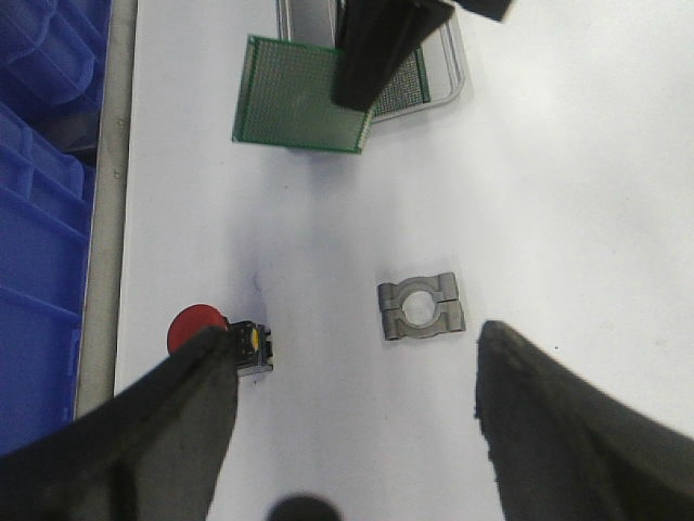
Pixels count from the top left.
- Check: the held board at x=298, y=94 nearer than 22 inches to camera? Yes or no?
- yes
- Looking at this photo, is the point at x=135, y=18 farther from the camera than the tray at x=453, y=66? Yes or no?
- yes
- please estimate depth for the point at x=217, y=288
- 16.3 inches
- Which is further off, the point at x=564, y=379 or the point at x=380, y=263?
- the point at x=380, y=263
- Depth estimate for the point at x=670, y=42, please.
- 14.5 inches
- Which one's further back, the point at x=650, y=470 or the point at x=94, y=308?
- the point at x=94, y=308
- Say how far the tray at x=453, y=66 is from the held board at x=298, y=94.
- 6.8 inches
